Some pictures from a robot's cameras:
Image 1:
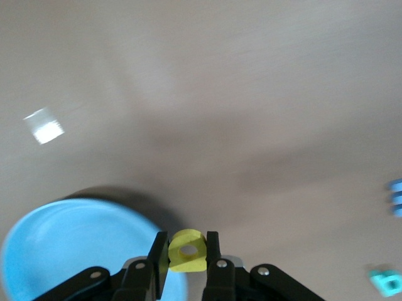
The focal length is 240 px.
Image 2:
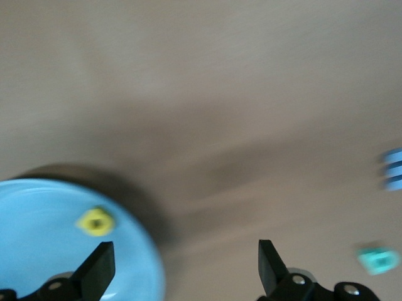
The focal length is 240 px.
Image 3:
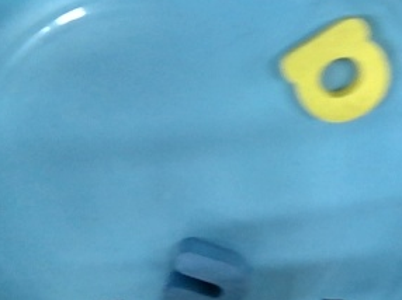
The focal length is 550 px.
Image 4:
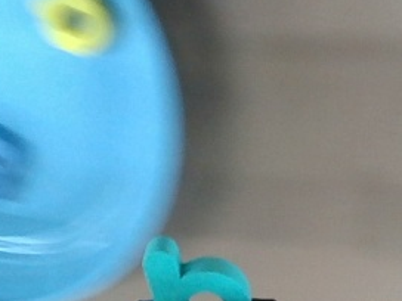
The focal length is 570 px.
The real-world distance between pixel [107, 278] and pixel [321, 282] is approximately 9.0 cm.
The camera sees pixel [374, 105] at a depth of 20.7 cm.
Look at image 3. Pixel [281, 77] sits 14.6 cm from the camera.
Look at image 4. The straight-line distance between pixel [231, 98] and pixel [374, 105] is 5.4 cm.
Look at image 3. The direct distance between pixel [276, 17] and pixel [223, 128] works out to 3.5 cm.
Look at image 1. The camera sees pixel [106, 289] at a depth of 10.6 cm.
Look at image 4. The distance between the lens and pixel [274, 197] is 23.4 cm.
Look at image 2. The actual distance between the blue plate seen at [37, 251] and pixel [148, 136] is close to 16.0 cm.
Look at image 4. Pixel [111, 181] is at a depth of 24.6 cm.
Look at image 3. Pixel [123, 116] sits 15.6 cm from the camera.
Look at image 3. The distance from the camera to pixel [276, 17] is 14.0 cm.
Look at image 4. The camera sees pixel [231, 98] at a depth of 22.1 cm.
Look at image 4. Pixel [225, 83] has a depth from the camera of 22.0 cm.
